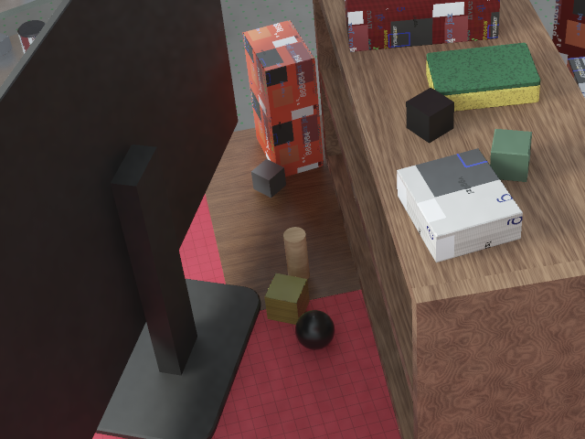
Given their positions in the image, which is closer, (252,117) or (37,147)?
(37,147)

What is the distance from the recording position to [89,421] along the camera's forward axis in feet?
3.381

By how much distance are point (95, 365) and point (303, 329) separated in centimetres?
24.9

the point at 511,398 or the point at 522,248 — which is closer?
the point at 522,248

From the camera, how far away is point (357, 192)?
1.166m

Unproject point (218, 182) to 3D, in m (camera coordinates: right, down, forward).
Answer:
(-0.094, -0.047, 1.424)

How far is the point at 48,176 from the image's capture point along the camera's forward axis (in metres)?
0.893

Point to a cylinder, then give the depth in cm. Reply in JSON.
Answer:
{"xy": [296, 252], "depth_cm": 125.2}

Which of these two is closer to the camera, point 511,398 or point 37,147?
point 37,147

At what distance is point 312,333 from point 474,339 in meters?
0.302

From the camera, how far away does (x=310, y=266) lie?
130.3 centimetres

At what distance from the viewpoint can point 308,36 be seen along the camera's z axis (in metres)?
3.299

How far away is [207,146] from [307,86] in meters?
0.154

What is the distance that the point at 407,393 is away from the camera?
1140 millimetres

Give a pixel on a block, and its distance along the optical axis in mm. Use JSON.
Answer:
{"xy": [511, 155], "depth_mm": 942}

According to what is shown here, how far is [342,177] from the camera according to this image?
4.548ft

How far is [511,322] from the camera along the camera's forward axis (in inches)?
35.54

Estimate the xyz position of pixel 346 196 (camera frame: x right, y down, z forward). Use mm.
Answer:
(66, -28, 1361)

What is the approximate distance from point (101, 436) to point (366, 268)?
0.347 m
